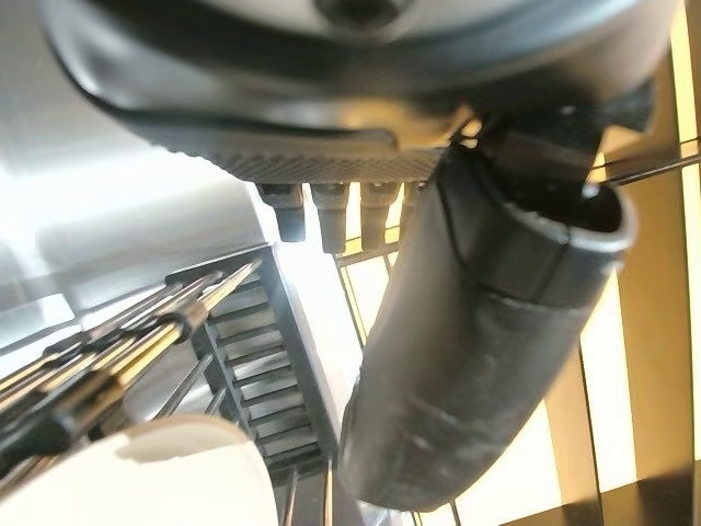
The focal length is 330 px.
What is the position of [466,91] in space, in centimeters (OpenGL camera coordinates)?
(1.4, 2.6, -4.7)

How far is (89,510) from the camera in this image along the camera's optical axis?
9.2 centimetres

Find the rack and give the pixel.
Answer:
[263, 374]

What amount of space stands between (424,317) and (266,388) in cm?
27.6

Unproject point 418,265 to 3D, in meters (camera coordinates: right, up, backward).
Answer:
(0.010, 0.002, -0.061)

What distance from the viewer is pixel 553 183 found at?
2.22 inches

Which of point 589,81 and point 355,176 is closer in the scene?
point 589,81

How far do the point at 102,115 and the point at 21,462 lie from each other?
0.318 metres

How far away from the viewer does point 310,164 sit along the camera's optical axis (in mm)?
71

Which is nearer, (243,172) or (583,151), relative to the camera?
(583,151)

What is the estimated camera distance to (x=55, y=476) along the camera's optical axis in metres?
0.073

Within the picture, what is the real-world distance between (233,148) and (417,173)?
0.136ft

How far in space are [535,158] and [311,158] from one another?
0.040 m

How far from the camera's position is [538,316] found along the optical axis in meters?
0.054

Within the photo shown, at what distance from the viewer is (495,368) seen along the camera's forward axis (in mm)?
59

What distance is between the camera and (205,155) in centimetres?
6.8

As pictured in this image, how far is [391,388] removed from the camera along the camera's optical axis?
0.069 m
